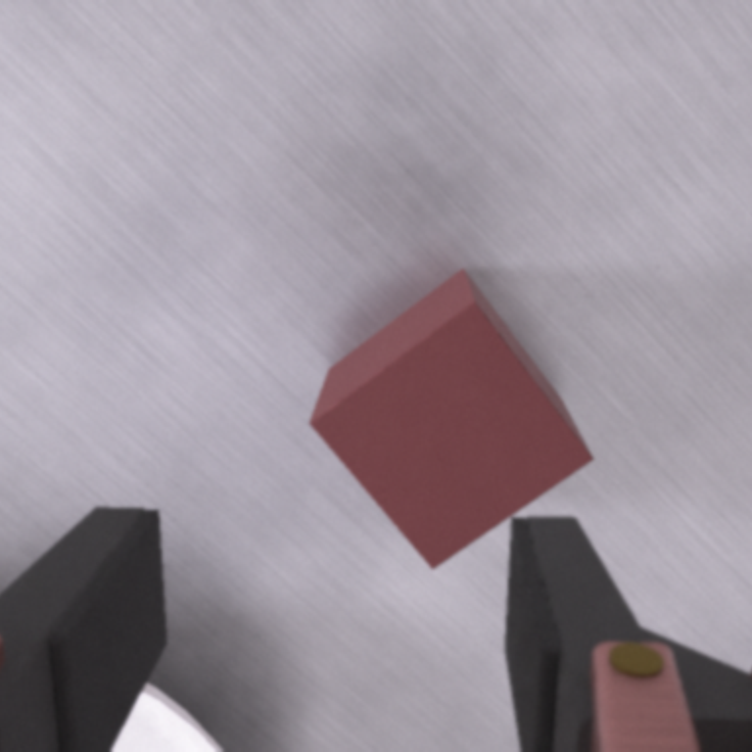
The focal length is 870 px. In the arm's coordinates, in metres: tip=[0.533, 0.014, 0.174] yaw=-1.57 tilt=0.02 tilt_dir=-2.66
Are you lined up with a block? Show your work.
Block: at (447, 422)
Spot straight below the gripper: (369, 392)
Offset right in the picture ~ 0.017 m
Offset up in the picture ~ -0.007 m
Picture right, in the arm's axes = (cos(yaw), sin(yaw)) = (cos(-1.57), sin(-1.57)) = (0.001, -1.000)
Picture up, in the arm's axes = (-sin(yaw), cos(yaw)) = (1.000, 0.001)
Move = offset right * picture right + offset up * picture up = 0.017 * (0.001, -1.000) + (-0.007) * (1.000, 0.001) = (-0.007, -0.017) m
New position = tip + move = (0.533, 0.014) + (-0.007, -0.017) = (0.526, -0.003) m
Length of the move = sqrt((-0.007)**2 + (-0.017)**2) = 0.018 m
Lined up (within 0.02 m)? 0.018 < 0.02, so yes
